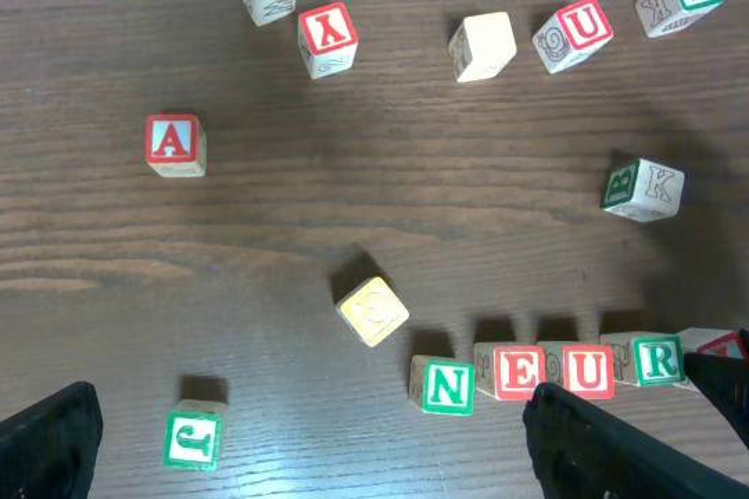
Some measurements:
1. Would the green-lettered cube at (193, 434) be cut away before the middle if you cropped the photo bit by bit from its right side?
no
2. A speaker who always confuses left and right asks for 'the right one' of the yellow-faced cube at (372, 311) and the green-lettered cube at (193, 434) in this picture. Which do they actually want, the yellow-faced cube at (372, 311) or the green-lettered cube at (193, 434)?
the green-lettered cube
